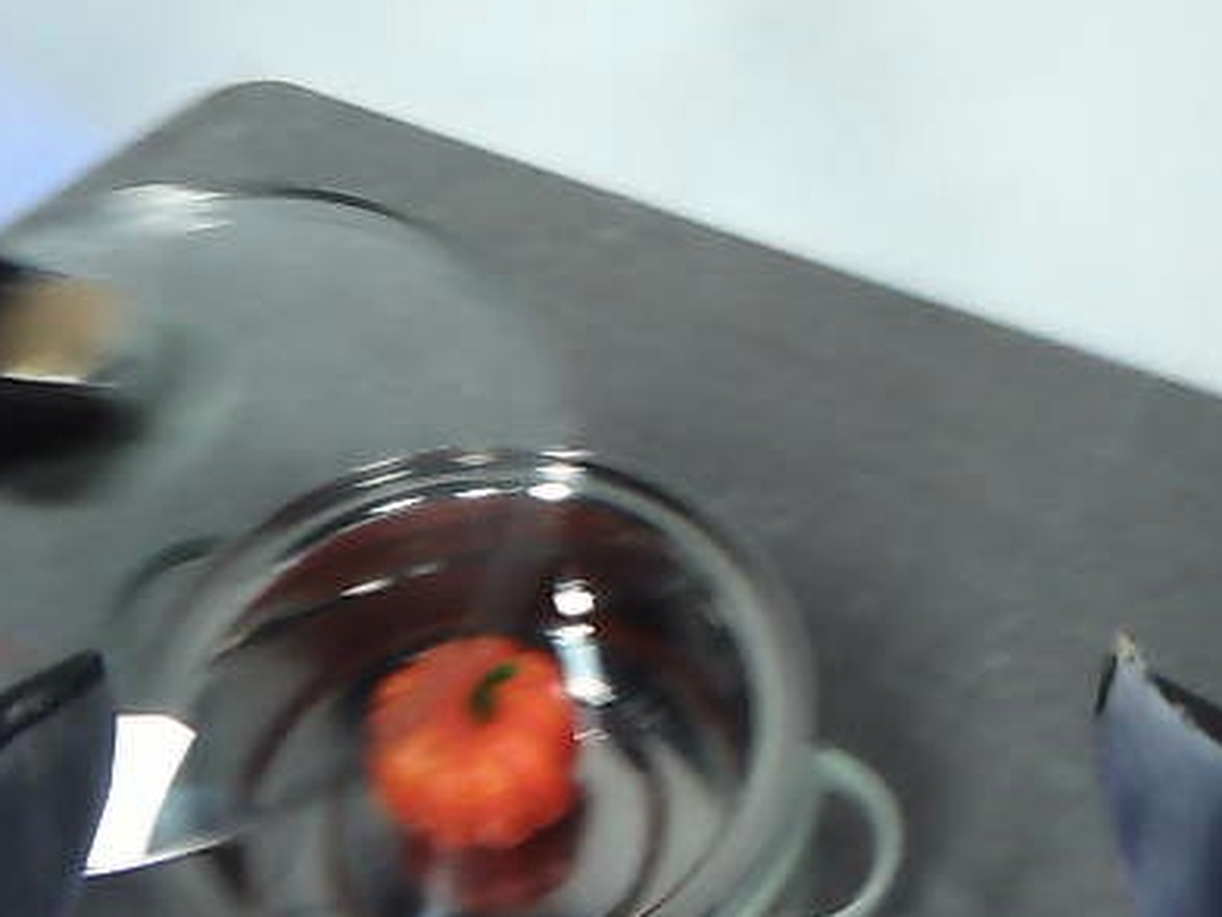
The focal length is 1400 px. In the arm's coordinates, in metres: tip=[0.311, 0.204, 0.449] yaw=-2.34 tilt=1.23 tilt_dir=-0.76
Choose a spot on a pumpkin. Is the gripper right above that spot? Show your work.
Pumpkin: pixel (475, 743)
Spot straight below the gripper: below the picture
Error right in the picture ≈ -0.049 m
Error up in the picture ≈ 0.220 m
Picture right, in the arm's axes = (cos(yaw), sin(yaw)) = (cos(-2.34), sin(-2.34)) = (-0.696, -0.718)
Picture up, in the arm's axes = (-sin(yaw), cos(yaw)) = (0.718, -0.696)
Move = error right × picture right + error up × picture up = -0.049 × (-0.696, -0.718) + 0.220 × (0.718, -0.696) = (0.192, -0.118) m
Target = tip + move = (0.311, 0.204) + (0.192, -0.118) = (0.503, 0.086) m
Length of the move = √(0.192² + (-0.118)²) = 0.225 m
Lined up (within 0.02 m)? 0.225 ≥ 0.02, so no
